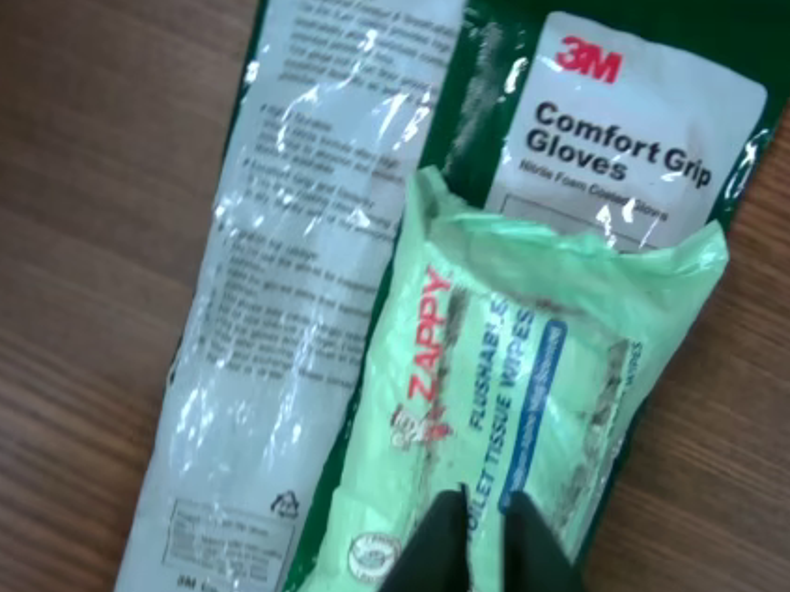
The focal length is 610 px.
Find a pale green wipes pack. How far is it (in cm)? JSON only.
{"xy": [535, 320], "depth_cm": 13.1}
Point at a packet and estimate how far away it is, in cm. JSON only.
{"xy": [352, 47], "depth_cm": 15.7}
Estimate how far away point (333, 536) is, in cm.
15.8
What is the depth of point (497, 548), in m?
0.142
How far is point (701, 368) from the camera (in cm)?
17.8
